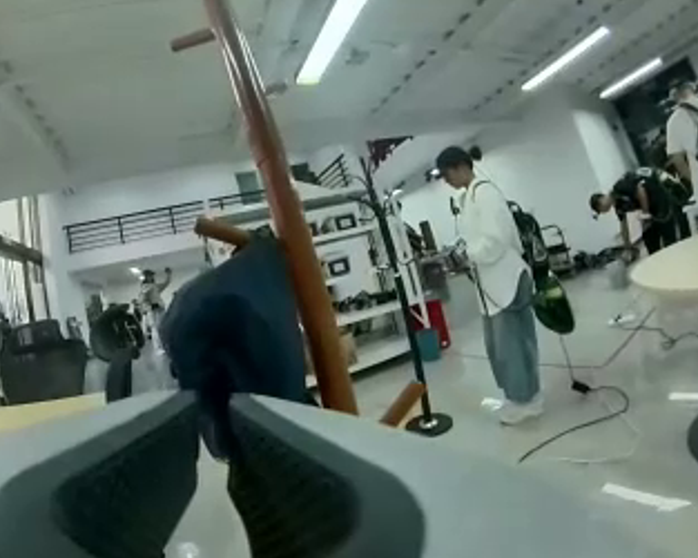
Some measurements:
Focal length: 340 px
### Compare the depth of the point at x=65, y=166 and the point at x=275, y=152. Which is farther?
the point at x=65, y=166

### Find out if the point at x=30, y=193 is farther than 1.2 m from the camera
yes

### I'd like the distance from the camera to the point at x=97, y=121.
around 2.15 m

### Please verify whether the lens is less than 1.6 m from the point at x=340, y=101.
no

### Which object, the point at x=320, y=349 or the point at x=143, y=99, has more distance to the camera?
the point at x=143, y=99

